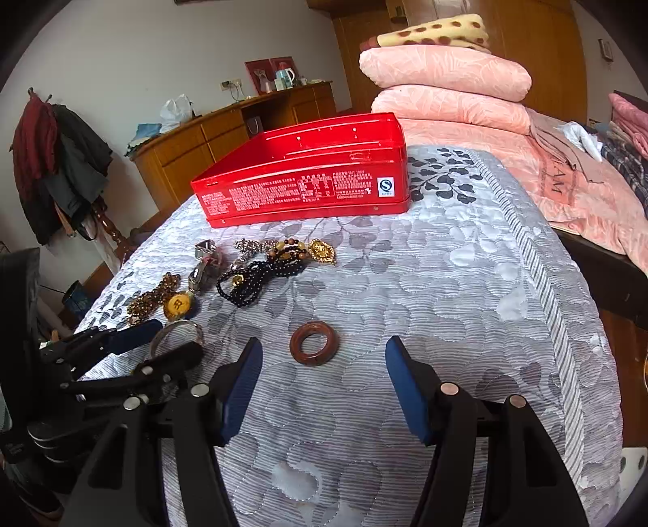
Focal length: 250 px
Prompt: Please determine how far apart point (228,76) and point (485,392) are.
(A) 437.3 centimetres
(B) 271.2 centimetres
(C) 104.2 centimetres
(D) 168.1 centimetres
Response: B

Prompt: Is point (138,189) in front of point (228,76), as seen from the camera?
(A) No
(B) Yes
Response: B

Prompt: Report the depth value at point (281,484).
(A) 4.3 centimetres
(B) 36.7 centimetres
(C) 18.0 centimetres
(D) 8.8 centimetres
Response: D

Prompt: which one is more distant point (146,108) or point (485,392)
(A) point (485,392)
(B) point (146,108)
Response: B

